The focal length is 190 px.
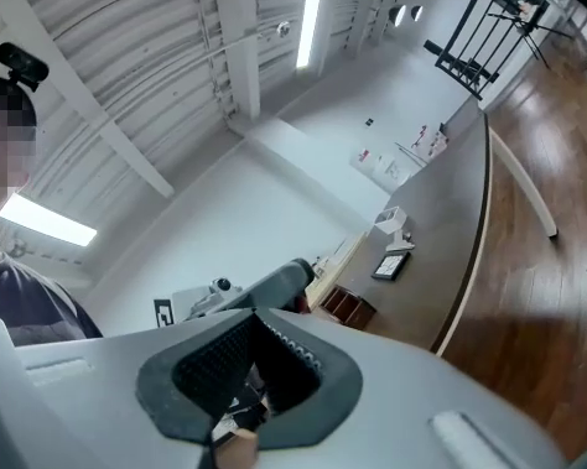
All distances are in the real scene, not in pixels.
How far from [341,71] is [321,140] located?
2.196m

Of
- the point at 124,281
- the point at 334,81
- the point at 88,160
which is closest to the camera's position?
the point at 88,160

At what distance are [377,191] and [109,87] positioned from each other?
2.978m

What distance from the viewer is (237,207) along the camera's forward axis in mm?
2198

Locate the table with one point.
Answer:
(445, 228)

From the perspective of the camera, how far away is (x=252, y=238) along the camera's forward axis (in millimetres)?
2146

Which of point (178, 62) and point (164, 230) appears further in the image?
point (164, 230)

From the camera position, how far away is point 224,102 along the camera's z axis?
1.988 m

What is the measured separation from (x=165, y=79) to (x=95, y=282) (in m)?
2.490

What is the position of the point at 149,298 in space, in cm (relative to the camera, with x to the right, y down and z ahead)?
(-163.9, 79.9, 174.0)

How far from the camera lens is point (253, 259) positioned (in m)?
2.093

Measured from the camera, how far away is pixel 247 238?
213.5 cm

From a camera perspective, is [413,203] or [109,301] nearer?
[413,203]

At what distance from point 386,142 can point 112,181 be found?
154.04 inches

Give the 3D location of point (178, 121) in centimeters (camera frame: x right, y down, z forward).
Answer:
(-127.3, -129.4, 165.3)

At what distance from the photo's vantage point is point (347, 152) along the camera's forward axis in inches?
105.09

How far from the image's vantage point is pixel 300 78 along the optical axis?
9.282 ft

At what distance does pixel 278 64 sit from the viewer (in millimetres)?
2227
